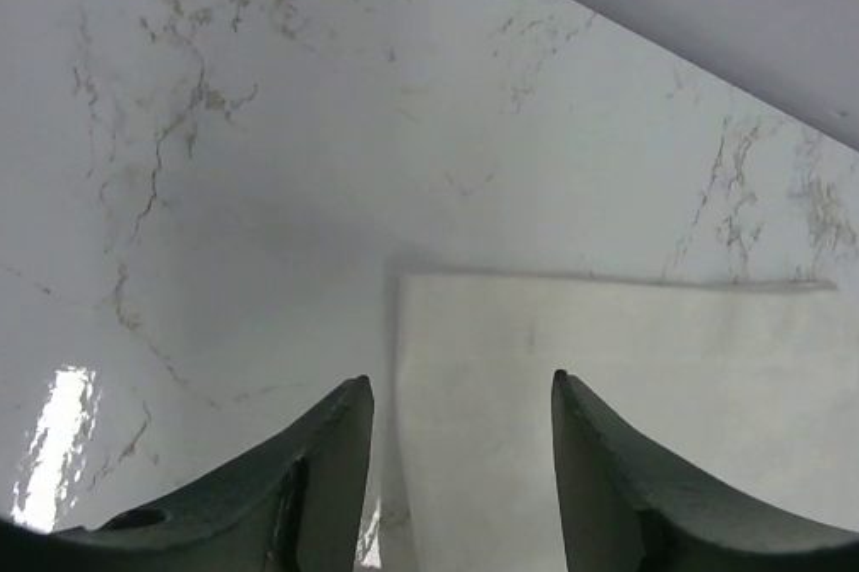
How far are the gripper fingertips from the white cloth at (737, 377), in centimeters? 13.2 cm
